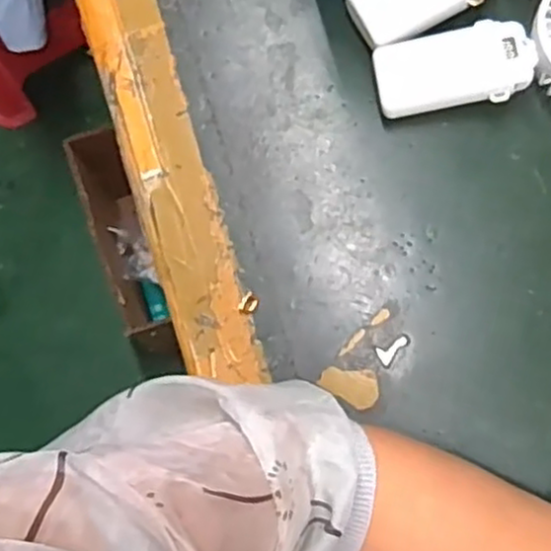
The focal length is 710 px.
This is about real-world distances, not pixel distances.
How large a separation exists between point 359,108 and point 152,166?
0.136 meters

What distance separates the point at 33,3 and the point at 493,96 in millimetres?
584

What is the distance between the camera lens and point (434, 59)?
0.420m

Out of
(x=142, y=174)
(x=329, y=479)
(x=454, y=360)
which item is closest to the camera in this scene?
(x=329, y=479)

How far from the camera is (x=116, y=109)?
46.4 centimetres

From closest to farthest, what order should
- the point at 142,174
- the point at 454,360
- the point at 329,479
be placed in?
the point at 329,479 → the point at 454,360 → the point at 142,174

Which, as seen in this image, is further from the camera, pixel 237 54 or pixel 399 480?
pixel 237 54

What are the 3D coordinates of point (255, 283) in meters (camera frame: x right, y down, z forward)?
(-0.011, 0.004, 0.431)

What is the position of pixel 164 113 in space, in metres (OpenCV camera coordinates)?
(-0.070, -0.105, 0.461)

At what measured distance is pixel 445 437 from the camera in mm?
403

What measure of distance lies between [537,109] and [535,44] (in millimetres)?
42

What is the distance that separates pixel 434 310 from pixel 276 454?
5.97 inches

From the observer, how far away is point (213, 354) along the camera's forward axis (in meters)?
0.424

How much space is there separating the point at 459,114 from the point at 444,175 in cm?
4.3

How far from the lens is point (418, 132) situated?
44.1 centimetres

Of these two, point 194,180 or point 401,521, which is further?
point 194,180

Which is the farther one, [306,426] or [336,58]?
[336,58]

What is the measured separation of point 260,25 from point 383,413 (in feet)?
0.856

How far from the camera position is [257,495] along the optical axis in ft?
0.987

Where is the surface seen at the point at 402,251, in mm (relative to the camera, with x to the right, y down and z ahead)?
(78, -15, 426)

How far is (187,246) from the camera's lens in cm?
44.0

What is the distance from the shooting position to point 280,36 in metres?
0.463

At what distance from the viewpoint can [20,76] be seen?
1.184 meters
